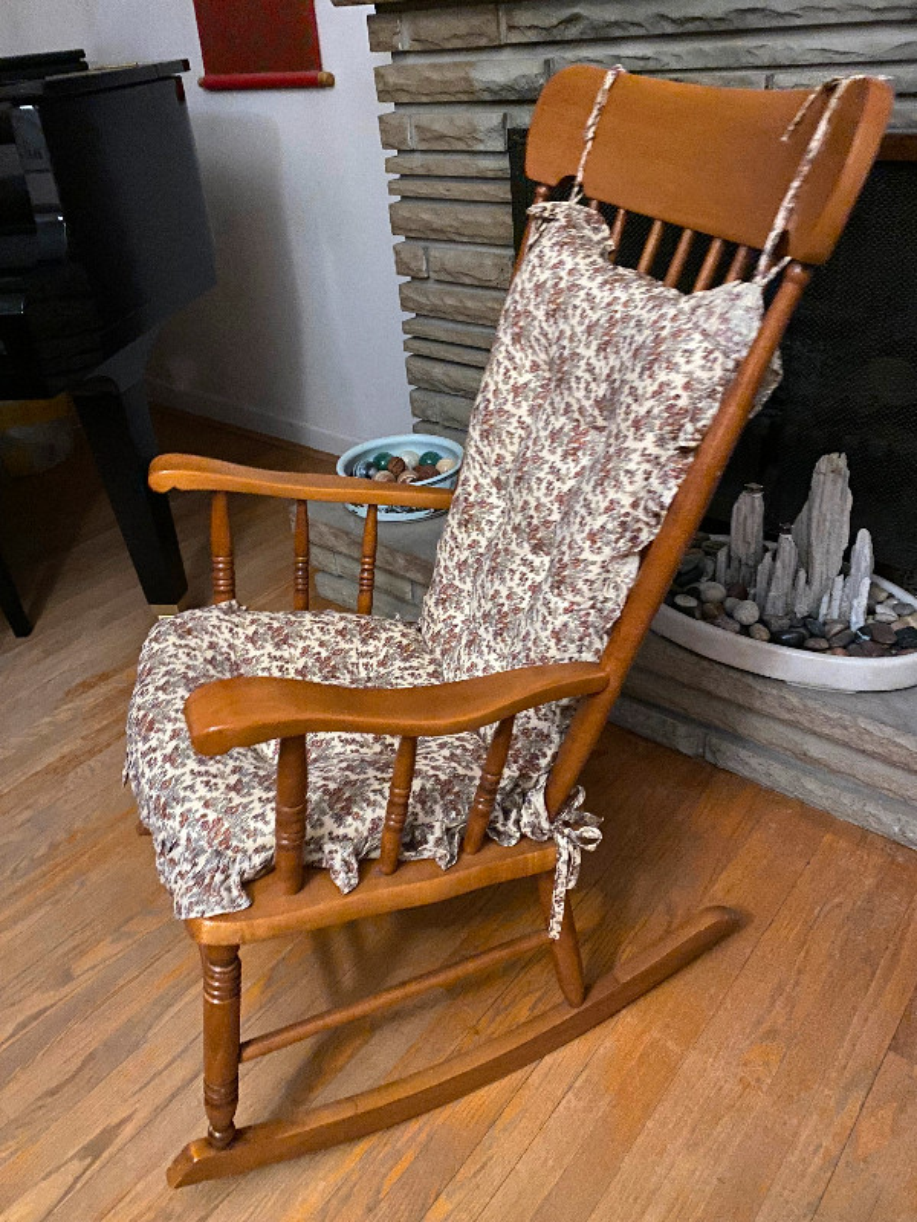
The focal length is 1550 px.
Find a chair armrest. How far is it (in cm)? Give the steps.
Location: (372, 704)
Edges: (185, 720), (607, 683)
Size in pixels = sqrt((607 - 185)^2 + (720 - 683)^2) = 424 px
Real size ≈ 40.3 cm
Distance = focal length * real size / size in pixels = 1550 * 40.3 / 424 = 147.3 cm
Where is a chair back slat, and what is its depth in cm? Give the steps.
Location: (709, 155)
Edges: (529, 133), (865, 173)
Size in pixels = sqrt((865 - 529)^2 + (173 - 133)^2) = 338 px
Real size ≈ 36.4 cm
Distance = focal length * real size / size in pixels = 1550 * 36.4 / 338 = 166.9 cm
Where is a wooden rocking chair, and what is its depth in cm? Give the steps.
Location: (723, 220)
Edges: (249, 1167), (746, 90)
Size in pixels = sqrt((746 - 249)^2 + (1167 - 90)^2) = 1186 px
Real size ≈ 125.4 cm
Distance = focal length * real size / size in pixels = 1550 * 125.4 / 1186 = 163.9 cm
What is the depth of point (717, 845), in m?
2.145
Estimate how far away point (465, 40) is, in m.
2.378
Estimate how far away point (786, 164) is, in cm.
154.7
